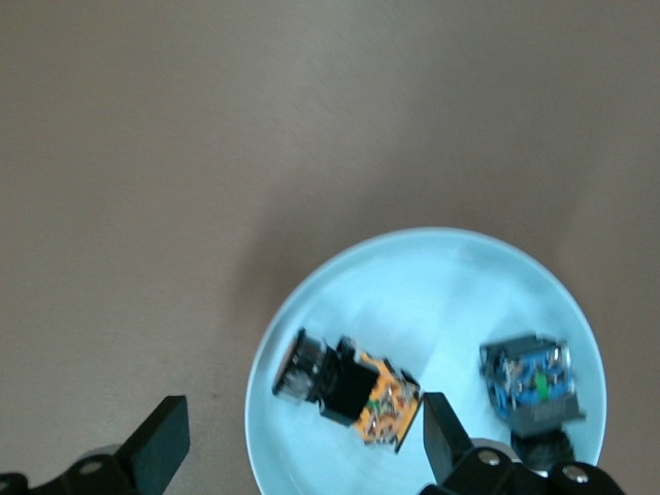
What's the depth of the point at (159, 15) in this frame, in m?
0.205 m

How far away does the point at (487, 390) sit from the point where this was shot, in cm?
21.7 cm

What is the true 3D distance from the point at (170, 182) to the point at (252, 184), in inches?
1.7 in

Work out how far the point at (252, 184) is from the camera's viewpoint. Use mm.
211 mm

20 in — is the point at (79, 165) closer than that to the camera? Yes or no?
yes

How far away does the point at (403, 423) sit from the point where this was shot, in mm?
192 mm

